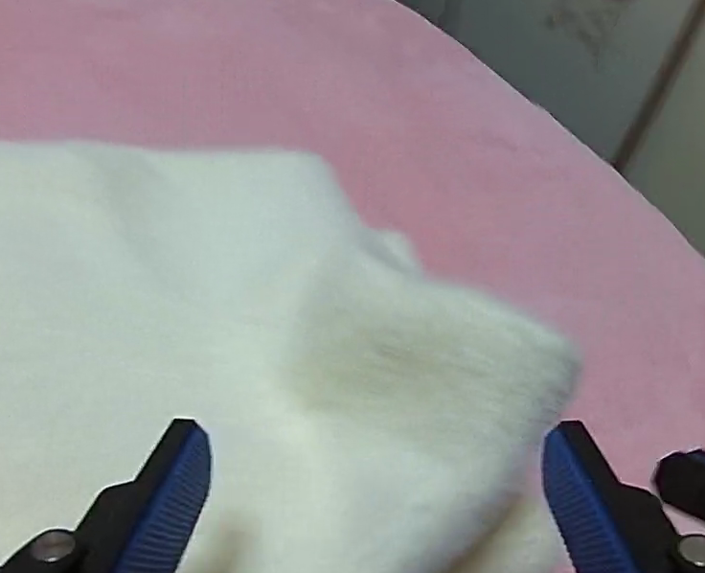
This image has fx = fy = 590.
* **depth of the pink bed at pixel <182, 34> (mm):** 556
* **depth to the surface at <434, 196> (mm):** 429
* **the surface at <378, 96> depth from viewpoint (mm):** 537
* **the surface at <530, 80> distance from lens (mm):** 1399
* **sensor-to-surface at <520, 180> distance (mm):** 482
